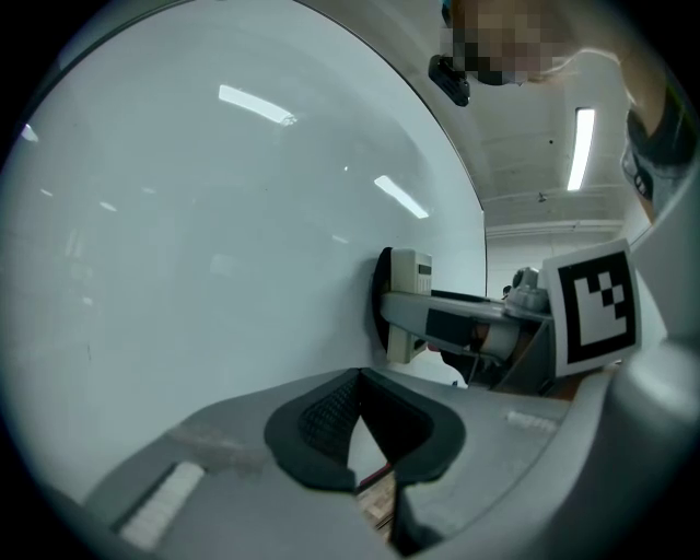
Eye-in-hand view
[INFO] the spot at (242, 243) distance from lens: 4 inches
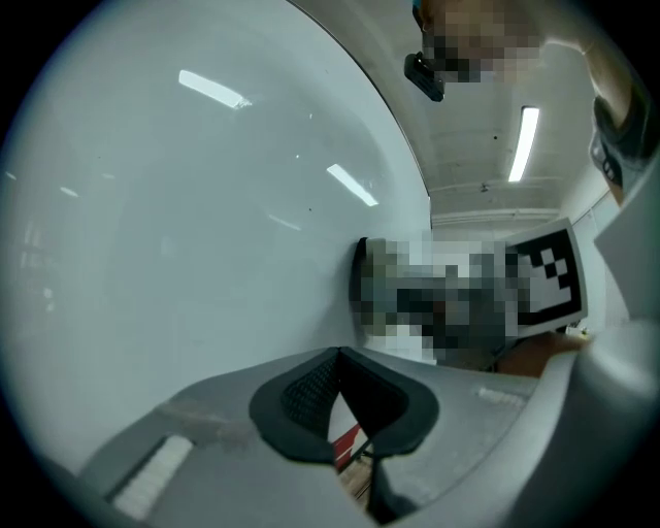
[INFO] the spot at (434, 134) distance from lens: 74 inches
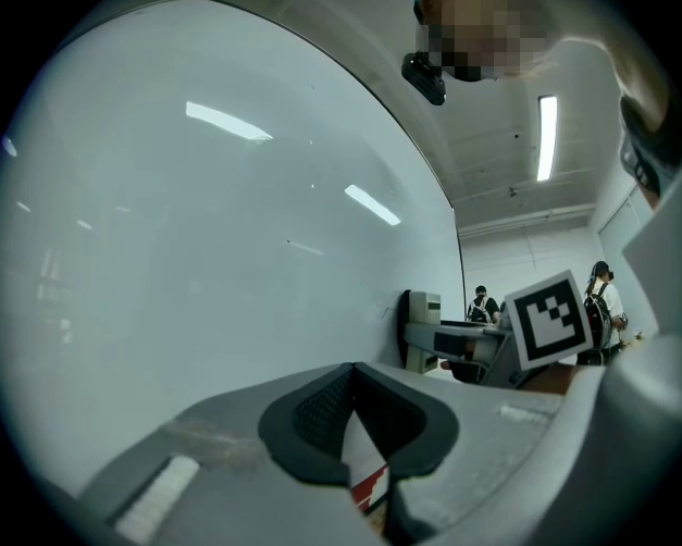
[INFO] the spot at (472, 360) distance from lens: 5 inches
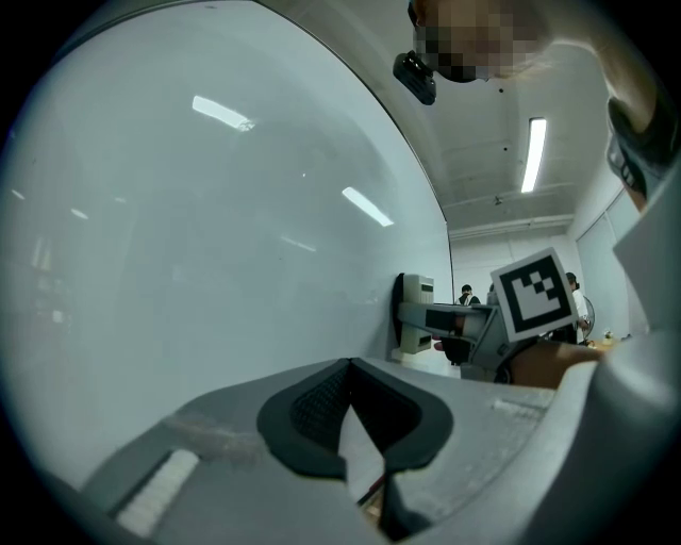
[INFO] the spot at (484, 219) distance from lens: 104 inches
